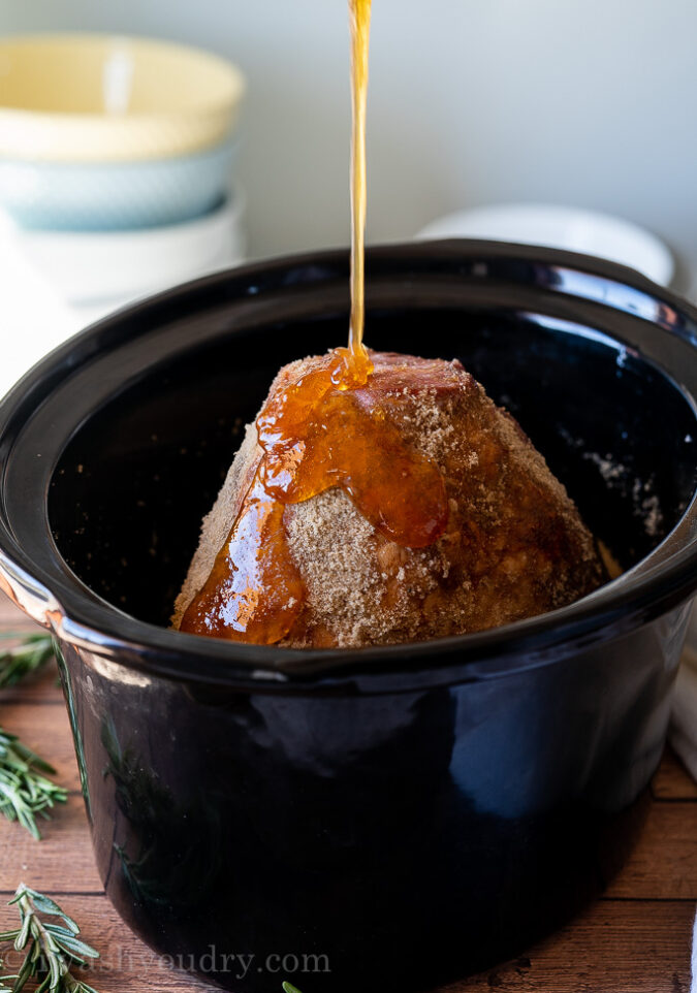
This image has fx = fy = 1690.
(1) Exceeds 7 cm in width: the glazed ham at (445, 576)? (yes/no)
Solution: yes
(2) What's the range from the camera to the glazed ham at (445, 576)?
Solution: 673 mm, roughly.
